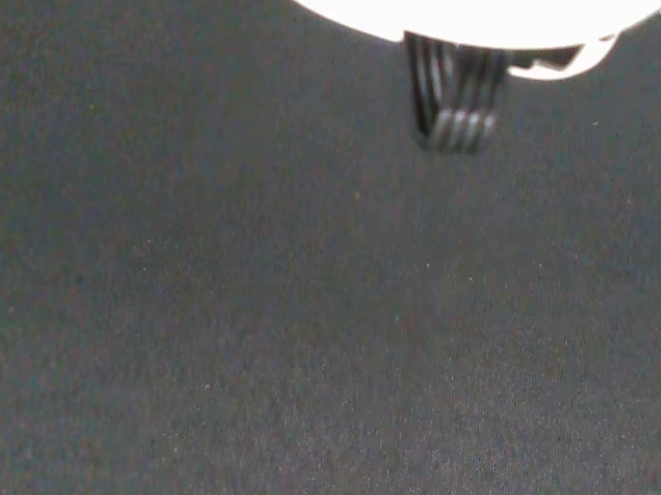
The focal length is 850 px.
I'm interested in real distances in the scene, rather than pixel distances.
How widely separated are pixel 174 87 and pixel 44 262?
62mm

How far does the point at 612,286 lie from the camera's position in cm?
23.2

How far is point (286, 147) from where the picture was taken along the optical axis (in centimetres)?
24.1

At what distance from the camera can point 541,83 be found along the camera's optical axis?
0.764 feet

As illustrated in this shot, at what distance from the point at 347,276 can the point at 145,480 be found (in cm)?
8.1

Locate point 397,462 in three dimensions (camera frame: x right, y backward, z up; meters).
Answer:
(0.019, -0.237, -0.060)

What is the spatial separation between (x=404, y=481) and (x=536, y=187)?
0.09 m

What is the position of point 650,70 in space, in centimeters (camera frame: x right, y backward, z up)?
(8.6, -23.1, 4.8)

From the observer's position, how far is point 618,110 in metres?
0.23

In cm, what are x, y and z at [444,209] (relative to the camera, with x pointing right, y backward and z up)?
(3.2, -23.7, 1.1)

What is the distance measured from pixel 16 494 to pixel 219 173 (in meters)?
0.11

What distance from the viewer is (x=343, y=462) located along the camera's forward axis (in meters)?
0.24

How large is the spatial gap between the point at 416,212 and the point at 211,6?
81mm

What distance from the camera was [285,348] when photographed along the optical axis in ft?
0.79

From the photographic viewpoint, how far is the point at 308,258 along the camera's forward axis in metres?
0.24

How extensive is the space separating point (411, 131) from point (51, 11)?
107 mm

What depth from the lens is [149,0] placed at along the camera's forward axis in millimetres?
245

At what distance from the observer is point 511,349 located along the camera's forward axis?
0.23 meters
